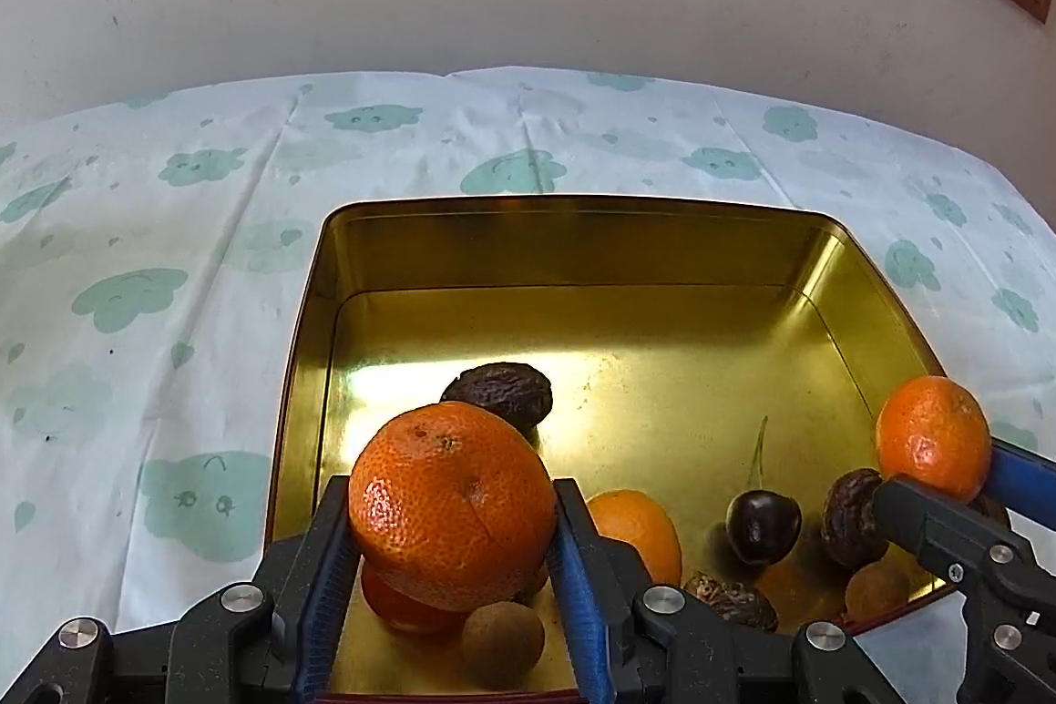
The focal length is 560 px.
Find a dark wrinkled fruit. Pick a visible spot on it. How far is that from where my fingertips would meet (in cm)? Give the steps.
Where the fingertips would meet: pixel (450, 492), depth ≈ 13.1 cm
Dark wrinkled fruit: pixel (516, 392), depth ≈ 18.0 cm
Ahead = object depth - fingertip depth = 18.0 - 13.1 = 4.9 cm
Right of the fingertips ≈ 2.1 cm
Down from the fingertips ≈ -2.0 cm
Total distance = sqrt(ahead^2 + right^2 + down^2) = sqrt(4.9^2 + 2.1^2 + (-2.0)^2) = 5.7 cm
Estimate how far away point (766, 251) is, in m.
0.235
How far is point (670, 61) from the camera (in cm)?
51.4
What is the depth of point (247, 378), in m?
0.220
